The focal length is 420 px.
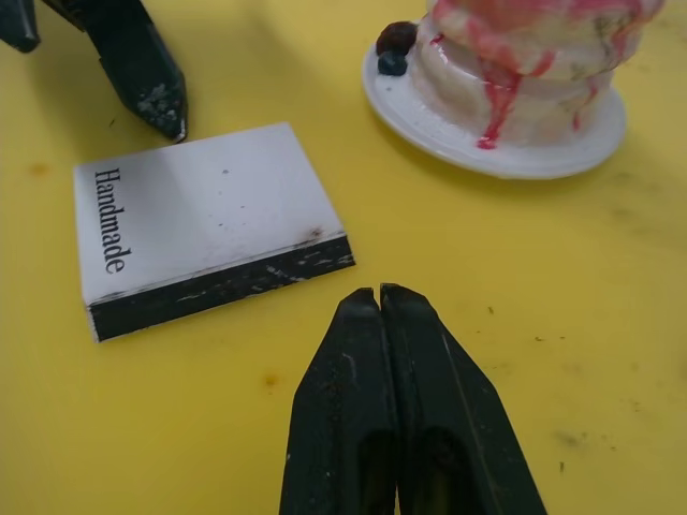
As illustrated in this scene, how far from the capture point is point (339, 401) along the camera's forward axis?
6.2 centimetres

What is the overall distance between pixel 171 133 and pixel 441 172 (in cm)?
11.4

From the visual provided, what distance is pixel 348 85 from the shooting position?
20.7cm

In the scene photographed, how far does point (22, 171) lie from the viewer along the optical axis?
160 millimetres

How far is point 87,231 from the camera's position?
0.460ft

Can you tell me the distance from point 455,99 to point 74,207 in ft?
0.500

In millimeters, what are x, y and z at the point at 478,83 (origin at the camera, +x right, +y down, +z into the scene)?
(51, -66, 159)

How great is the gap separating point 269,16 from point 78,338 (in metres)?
0.200

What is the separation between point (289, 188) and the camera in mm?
159

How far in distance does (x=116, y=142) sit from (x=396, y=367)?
160mm

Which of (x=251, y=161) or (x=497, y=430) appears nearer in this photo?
(x=497, y=430)

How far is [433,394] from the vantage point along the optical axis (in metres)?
0.063

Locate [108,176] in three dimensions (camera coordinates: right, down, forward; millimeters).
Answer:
(-88, -29, 154)

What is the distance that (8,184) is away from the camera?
15.6 centimetres

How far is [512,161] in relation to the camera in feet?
0.546

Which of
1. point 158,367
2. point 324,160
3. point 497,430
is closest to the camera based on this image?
point 497,430

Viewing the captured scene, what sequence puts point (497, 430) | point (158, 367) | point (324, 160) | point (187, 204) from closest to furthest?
point (497, 430) → point (158, 367) → point (187, 204) → point (324, 160)

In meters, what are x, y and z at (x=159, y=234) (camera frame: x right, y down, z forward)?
(-0.063, -0.007, 0.141)

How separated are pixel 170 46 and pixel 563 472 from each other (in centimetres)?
24.5

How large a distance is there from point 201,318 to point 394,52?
147 mm

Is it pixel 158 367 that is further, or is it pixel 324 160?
pixel 324 160

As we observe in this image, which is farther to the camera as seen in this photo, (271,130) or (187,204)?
(271,130)

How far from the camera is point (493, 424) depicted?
6.2cm
